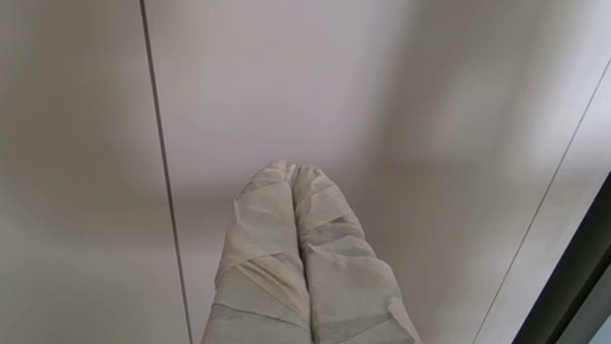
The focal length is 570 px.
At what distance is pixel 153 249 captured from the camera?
2.347ft

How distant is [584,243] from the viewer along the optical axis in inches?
32.92

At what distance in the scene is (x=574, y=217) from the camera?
2.582 ft

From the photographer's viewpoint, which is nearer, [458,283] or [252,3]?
[252,3]

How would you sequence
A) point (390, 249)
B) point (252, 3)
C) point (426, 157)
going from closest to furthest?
point (252, 3)
point (426, 157)
point (390, 249)

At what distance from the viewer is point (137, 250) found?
2.341 feet

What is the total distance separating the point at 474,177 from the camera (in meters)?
0.711

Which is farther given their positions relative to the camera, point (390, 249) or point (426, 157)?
point (390, 249)

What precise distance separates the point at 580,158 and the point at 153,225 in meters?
0.504

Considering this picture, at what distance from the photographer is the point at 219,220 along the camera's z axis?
2.260 ft

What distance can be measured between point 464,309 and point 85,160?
0.598m

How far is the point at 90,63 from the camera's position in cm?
53.8

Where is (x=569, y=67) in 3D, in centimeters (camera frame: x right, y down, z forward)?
(25.9, -10.3, 62.6)

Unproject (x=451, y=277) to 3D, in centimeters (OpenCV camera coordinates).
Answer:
(20.1, 14.7, 83.9)

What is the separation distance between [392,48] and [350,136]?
10.7 cm

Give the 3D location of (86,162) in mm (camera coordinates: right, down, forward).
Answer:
(-237, -11, 612)

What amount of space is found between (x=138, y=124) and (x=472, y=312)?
23.17 inches

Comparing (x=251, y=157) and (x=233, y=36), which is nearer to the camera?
(x=233, y=36)

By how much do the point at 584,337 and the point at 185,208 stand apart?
0.589 m

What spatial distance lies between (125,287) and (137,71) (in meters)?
0.336

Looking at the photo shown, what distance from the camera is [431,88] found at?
0.615 m

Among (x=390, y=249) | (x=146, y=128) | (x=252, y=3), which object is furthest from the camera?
(x=390, y=249)

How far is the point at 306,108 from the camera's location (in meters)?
0.609
